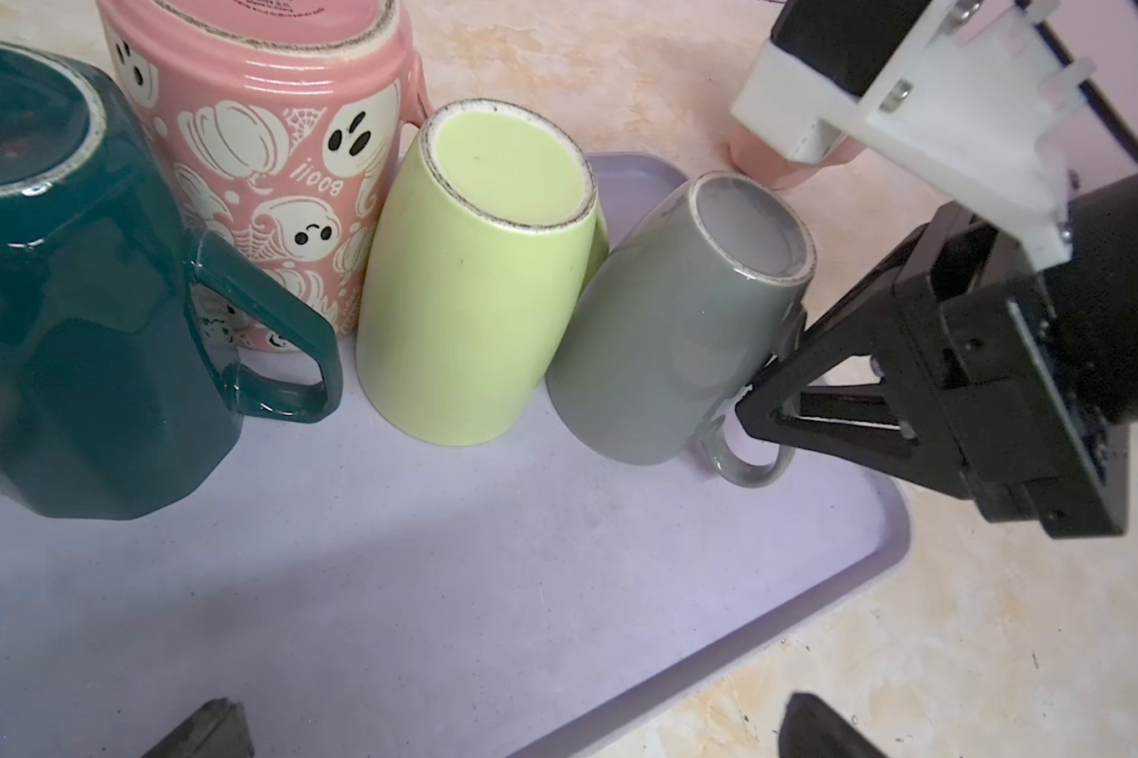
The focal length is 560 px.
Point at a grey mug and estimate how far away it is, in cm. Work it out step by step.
Location: (675, 318)
Opposite edges: (660, 462), (717, 172)
Size in pixels = sqrt((717 - 660)^2 + (462 - 172)^2) = 296 px
True size: about 11.3 cm
Distance = focal length * true size / size in pixels = 560 * 11.3 / 296 = 21.4 cm
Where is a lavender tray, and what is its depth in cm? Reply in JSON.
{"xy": [392, 587], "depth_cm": 20.2}
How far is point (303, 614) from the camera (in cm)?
18.9
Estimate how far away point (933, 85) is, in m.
0.141
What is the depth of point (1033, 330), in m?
0.126
